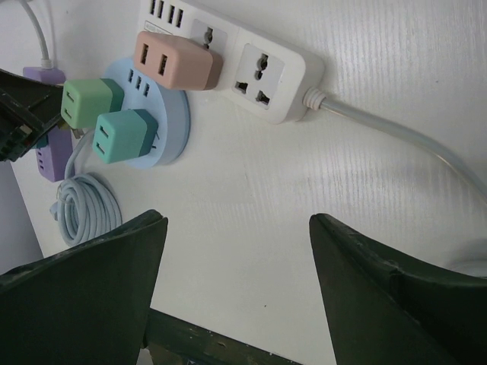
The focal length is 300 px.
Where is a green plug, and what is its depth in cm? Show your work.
Position in the image: (87, 103)
Endpoints: (92, 79), (92, 127)
Apparent size = 127 - 79 = 48 px
Real size ≈ 4.4 cm
Distance from the camera = focal length * real size / apparent size = 300 * 4.4 / 48 = 27.5 cm
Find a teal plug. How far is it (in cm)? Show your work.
Position in the image: (122, 135)
Endpoints: (93, 140), (156, 131)
Apparent size = sqrt((156 - 93)^2 + (140 - 131)^2) = 64 px
Real size ≈ 5.4 cm
Distance from the camera = focal length * real size / apparent size = 300 * 5.4 / 64 = 25.3 cm
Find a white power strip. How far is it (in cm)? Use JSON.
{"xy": [259, 65], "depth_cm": 19.7}
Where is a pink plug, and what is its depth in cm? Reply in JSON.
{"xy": [176, 61], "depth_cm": 17.8}
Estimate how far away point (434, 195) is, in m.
0.185
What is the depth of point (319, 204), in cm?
23.2
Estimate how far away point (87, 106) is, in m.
0.265
